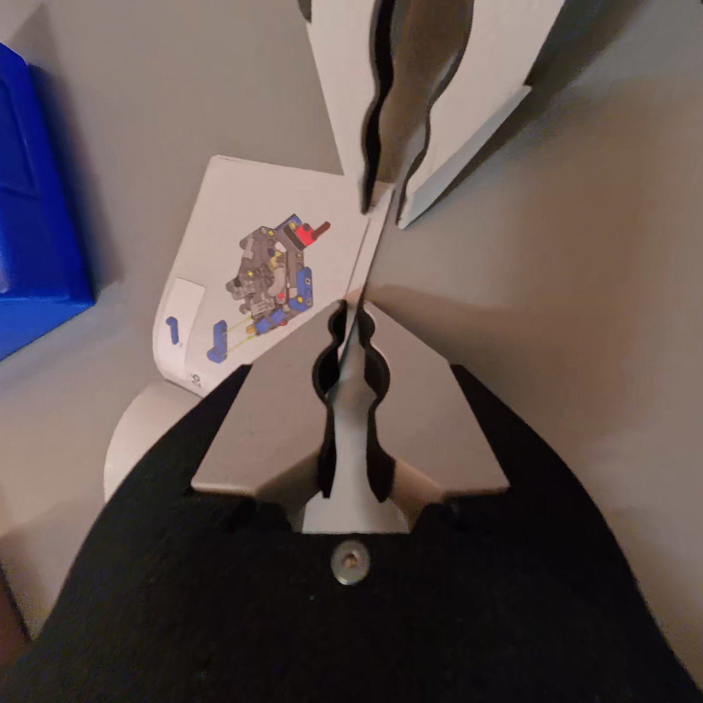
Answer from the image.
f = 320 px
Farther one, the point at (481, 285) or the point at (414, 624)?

the point at (481, 285)

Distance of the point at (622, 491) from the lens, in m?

0.123 m

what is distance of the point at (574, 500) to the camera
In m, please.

0.064 m

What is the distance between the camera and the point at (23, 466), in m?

0.246 m

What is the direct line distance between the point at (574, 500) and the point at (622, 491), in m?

0.087 m

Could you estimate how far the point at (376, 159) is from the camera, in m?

0.125 m

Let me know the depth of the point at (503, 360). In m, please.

0.134 m

